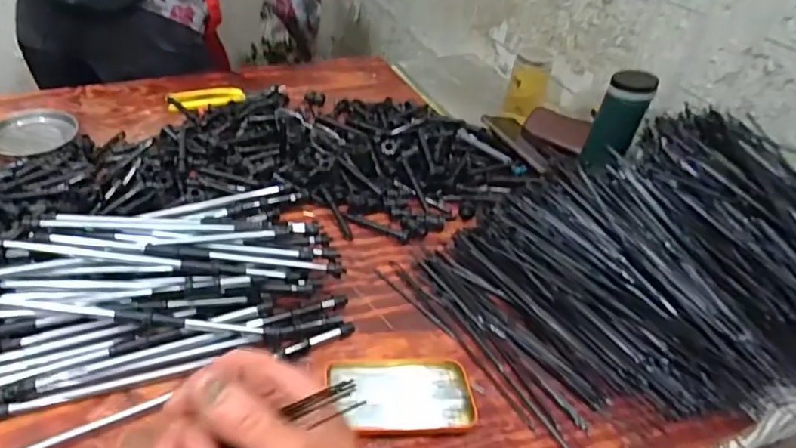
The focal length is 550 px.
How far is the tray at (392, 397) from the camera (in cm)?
55.9
